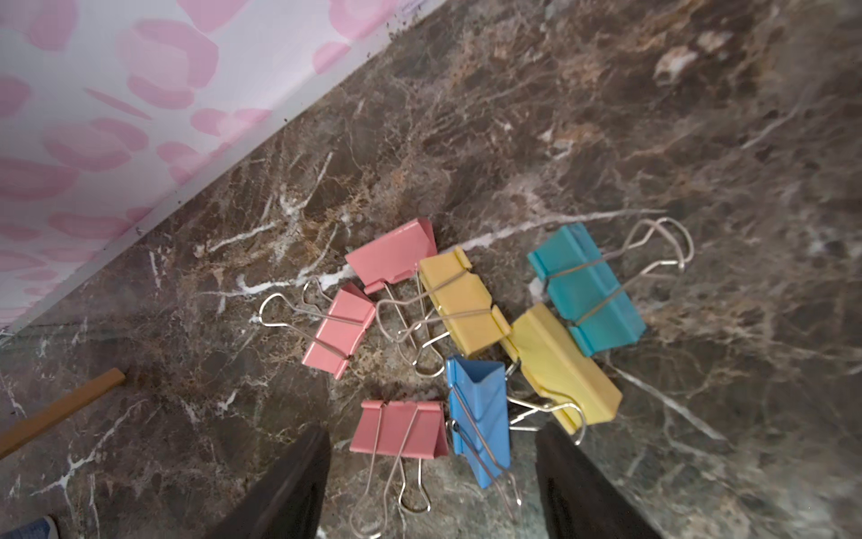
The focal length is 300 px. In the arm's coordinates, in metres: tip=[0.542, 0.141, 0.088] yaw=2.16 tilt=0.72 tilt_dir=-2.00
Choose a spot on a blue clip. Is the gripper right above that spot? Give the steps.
Blue clip: at (479, 421)
Where the gripper would land: (469, 406)
Error right in the picture ~ 0.003 m
Error up in the picture ~ -0.006 m
Picture right, in the arm's axes = (cos(yaw), sin(yaw)) = (cos(2.16), sin(2.16)) = (-0.556, 0.831)
Picture up, in the arm's axes = (-sin(yaw), cos(yaw)) = (-0.831, -0.556)
Move = error right * picture right + error up * picture up = 0.003 * (-0.556, 0.831) + (-0.006) * (-0.831, -0.556) = (0.003, 0.006) m
Goal = tip + move = (0.542, 0.141) + (0.003, 0.006) = (0.545, 0.147) m
Length of the move = sqrt(0.003**2 + 0.006**2) = 0.007 m
Lined up (within 0.02 m)? 0.007 < 0.02, so yes
